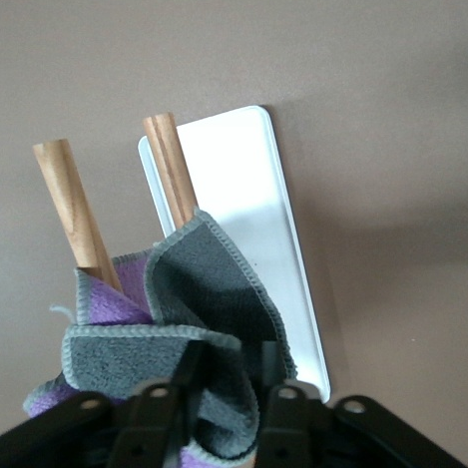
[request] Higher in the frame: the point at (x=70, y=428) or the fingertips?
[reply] The fingertips are higher in the frame.
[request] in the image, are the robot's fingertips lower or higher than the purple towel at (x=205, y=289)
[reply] In the image, the robot's fingertips appear lower than the purple towel at (x=205, y=289).
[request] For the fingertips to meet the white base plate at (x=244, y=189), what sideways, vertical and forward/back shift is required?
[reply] Estimate: 0.2 cm to the right, 8.3 cm up and 12.7 cm forward.
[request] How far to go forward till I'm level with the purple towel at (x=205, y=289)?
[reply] 1.9 cm.
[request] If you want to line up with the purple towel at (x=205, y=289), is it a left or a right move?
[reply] Pretty sure it's left.
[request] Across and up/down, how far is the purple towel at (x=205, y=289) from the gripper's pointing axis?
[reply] To line the gripper up with the purple towel at (x=205, y=289) in its own frame, it should move 1.4 cm to the left and 3.4 cm up.
